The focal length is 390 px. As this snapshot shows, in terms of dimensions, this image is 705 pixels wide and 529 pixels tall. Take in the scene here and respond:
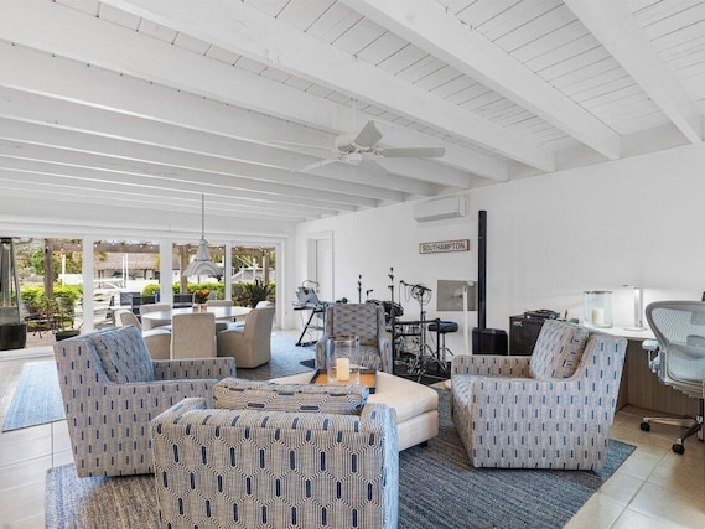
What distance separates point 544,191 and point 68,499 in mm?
4795

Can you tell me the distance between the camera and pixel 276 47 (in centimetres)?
199

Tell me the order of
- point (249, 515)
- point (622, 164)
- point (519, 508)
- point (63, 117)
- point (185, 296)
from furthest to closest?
point (185, 296), point (622, 164), point (63, 117), point (519, 508), point (249, 515)

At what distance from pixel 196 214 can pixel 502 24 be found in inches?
253

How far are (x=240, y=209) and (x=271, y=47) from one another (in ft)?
17.1

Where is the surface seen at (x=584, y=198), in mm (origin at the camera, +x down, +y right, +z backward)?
(-677, 2389, -3981)

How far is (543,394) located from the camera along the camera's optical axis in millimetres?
2403

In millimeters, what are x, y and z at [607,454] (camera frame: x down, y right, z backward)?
(1324, 1784, -2697)

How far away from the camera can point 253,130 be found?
314 cm

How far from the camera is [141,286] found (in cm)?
696

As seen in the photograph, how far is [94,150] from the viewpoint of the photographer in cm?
345

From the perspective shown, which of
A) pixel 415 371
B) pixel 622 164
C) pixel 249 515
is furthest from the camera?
pixel 415 371

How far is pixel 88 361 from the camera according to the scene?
7.66 feet

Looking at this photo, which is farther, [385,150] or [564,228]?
[564,228]

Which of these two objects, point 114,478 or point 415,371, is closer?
point 114,478

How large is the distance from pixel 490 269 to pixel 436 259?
0.84m

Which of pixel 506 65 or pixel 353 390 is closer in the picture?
pixel 353 390

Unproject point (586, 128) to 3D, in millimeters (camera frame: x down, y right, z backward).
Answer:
(-1122, 1928, -3179)

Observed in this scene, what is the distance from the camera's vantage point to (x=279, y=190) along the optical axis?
532 cm

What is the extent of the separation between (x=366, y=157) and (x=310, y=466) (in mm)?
2398

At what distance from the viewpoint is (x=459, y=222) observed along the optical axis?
5187mm

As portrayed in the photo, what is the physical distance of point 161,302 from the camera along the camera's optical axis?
7.09 m

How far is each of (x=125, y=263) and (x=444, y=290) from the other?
548 centimetres
